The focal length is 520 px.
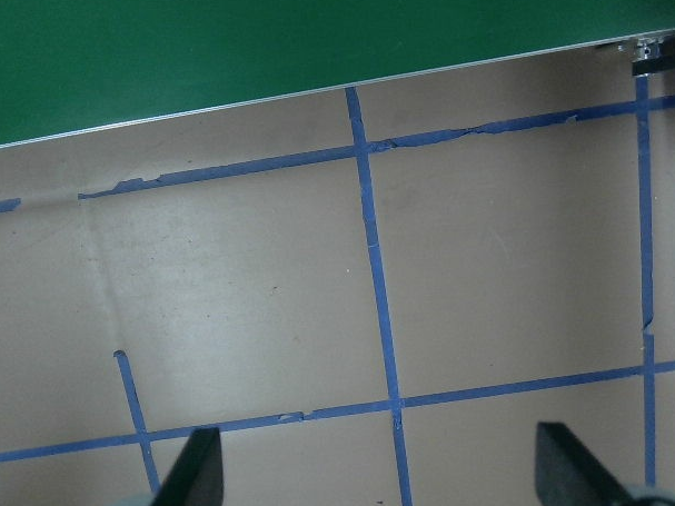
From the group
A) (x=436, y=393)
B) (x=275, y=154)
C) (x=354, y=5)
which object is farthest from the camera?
(x=436, y=393)

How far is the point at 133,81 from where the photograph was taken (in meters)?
0.36

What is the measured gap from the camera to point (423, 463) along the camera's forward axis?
0.50 m

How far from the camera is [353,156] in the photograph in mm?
435

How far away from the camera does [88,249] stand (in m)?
0.45

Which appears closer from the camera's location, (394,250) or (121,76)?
(121,76)

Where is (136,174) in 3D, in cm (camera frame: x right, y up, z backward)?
(-17.1, 6.7, -43.7)

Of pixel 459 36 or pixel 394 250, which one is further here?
pixel 394 250

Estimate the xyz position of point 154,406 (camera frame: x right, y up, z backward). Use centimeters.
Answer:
(-17.3, -14.5, -48.7)

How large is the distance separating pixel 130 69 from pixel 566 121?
342 millimetres

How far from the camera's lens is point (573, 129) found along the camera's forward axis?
1.413 ft

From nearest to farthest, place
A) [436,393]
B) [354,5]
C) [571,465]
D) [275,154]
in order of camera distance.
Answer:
[571,465] → [354,5] → [275,154] → [436,393]

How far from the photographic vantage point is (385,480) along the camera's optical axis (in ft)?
1.66

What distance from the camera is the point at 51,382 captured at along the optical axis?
1.576 ft

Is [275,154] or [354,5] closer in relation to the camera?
[354,5]

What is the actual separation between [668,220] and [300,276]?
1.067 feet

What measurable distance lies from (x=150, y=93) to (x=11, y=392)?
32.4 centimetres

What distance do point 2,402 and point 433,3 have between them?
0.51 metres

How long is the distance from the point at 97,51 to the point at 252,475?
15.58 inches

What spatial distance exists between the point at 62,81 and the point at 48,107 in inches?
0.82

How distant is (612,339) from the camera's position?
1.555 feet

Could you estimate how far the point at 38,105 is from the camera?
1.179ft

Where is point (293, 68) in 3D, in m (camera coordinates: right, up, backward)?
(-0.031, 0.127, -0.355)
